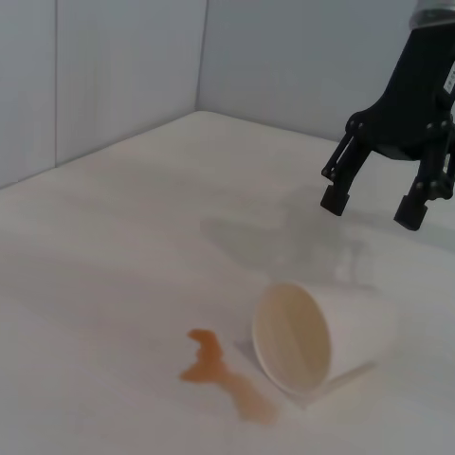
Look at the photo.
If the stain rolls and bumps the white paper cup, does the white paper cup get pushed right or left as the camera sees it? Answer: Right
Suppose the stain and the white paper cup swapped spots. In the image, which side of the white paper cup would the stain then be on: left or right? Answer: Right
